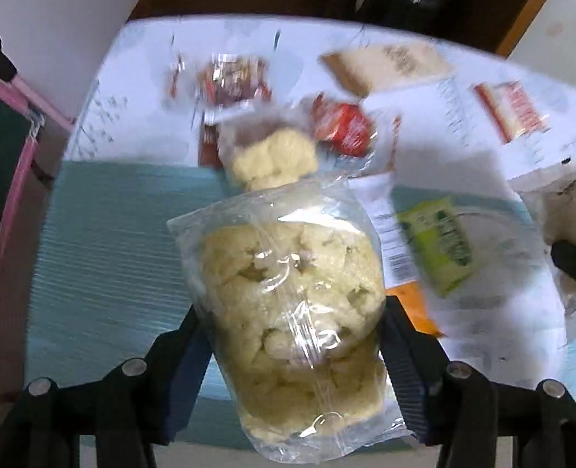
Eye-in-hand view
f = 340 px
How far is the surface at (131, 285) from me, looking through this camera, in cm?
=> Roughly 22.4 centimetres
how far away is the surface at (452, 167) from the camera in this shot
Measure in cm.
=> Roughly 26.4 centimetres
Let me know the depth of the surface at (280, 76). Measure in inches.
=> Roughly 11.2 inches
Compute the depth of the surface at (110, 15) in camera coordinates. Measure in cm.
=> Roughly 96.4 centimetres
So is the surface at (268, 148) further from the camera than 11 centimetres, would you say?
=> Yes
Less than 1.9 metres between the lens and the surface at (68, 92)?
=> Yes
